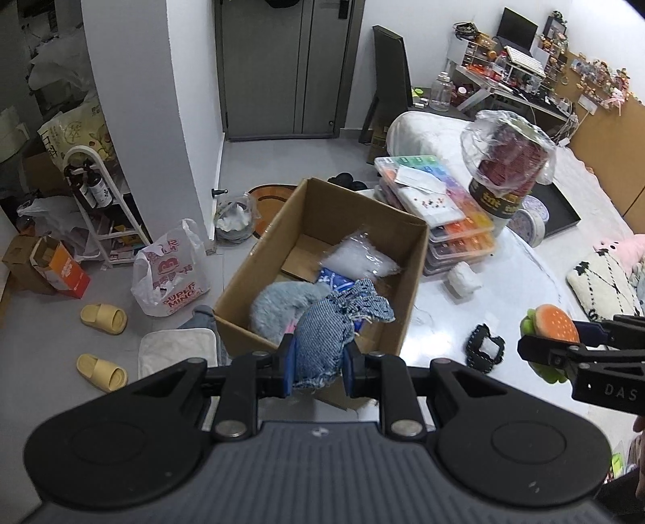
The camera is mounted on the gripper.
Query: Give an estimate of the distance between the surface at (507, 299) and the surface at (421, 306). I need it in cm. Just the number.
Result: 15.8
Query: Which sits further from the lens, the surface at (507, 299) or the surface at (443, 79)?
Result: surface at (443, 79)
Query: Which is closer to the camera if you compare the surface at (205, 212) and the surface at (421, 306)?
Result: surface at (421, 306)
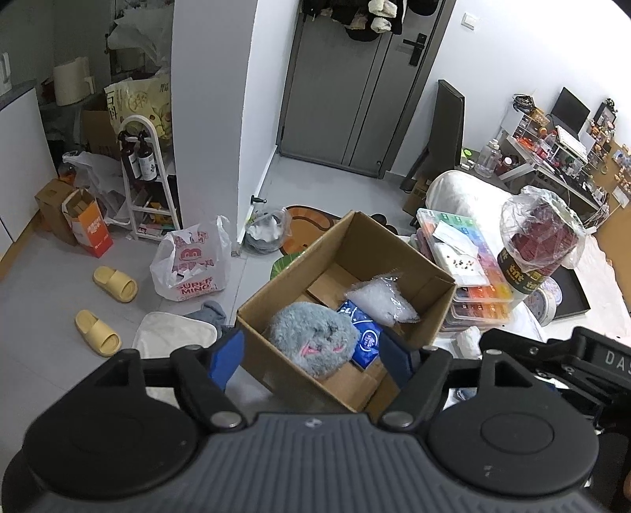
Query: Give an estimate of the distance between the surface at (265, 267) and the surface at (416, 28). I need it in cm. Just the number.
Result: 153.3
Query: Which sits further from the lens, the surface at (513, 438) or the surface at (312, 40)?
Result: surface at (312, 40)
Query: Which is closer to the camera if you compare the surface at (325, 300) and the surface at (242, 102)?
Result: surface at (325, 300)
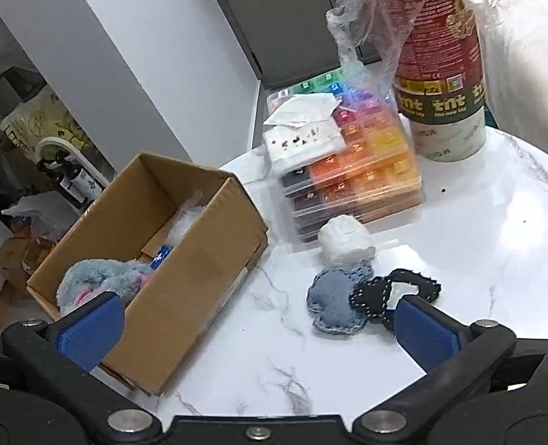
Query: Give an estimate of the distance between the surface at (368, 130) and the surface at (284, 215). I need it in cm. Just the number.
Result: 13.0
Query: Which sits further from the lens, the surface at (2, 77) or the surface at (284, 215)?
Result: surface at (2, 77)
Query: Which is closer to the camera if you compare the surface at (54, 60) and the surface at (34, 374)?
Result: surface at (34, 374)
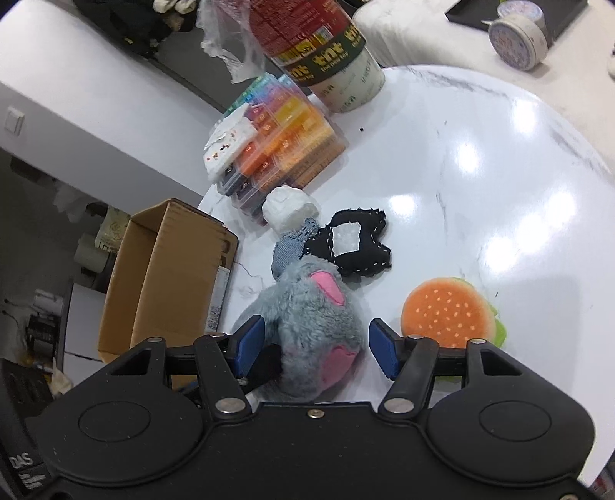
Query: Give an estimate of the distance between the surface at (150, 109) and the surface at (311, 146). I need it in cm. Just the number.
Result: 118.5
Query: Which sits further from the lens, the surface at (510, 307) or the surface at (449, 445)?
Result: surface at (510, 307)
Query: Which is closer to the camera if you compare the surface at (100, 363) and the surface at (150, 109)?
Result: surface at (150, 109)
